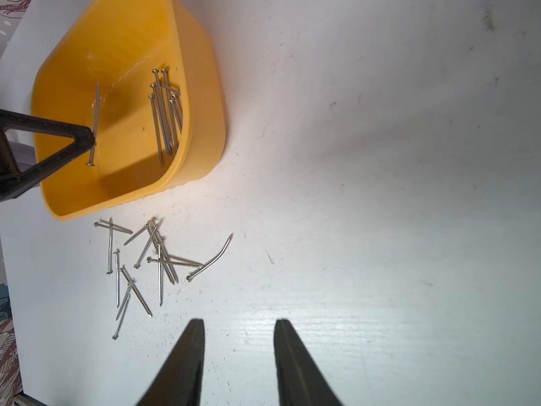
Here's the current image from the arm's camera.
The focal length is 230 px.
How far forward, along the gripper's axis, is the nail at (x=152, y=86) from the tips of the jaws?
21.2 centimeters.
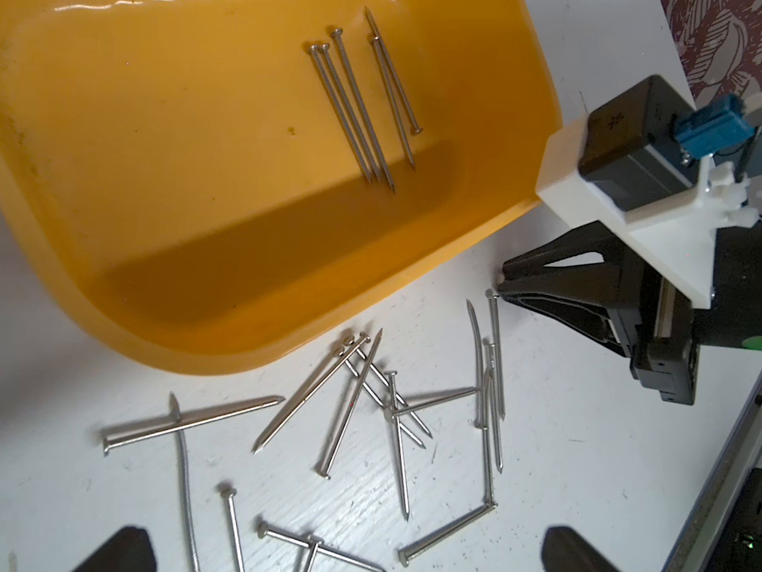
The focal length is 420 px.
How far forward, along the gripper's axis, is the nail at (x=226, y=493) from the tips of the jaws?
6.4 centimeters.
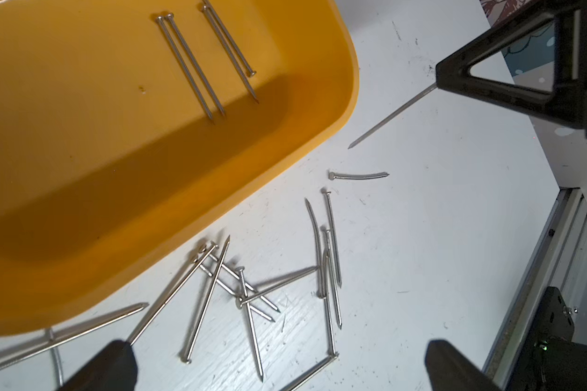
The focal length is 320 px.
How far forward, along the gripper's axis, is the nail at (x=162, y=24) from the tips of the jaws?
17.0 centimeters.
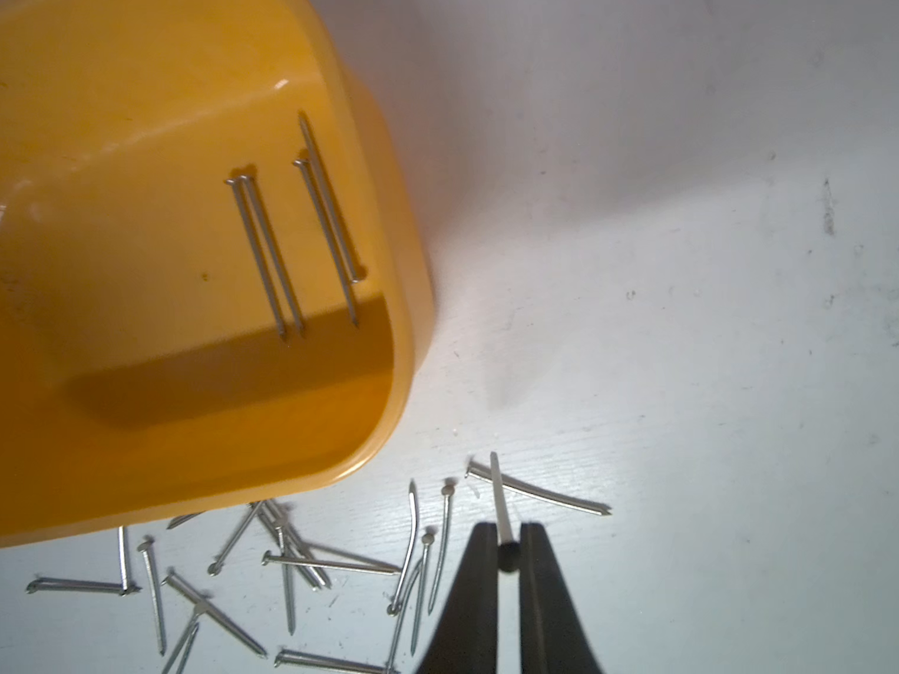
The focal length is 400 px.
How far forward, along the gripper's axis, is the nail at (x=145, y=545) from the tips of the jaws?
8.6 centimeters.
